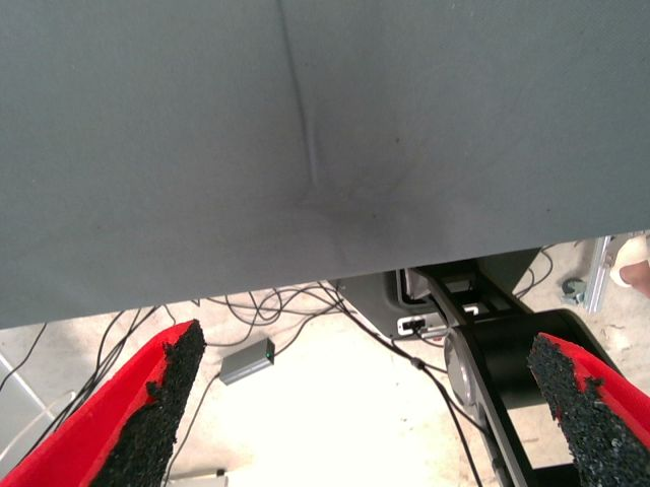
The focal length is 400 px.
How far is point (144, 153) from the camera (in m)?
0.201
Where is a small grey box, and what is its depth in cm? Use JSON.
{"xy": [247, 361], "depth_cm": 141.6}
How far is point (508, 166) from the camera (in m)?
0.222
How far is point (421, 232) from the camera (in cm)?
23.9
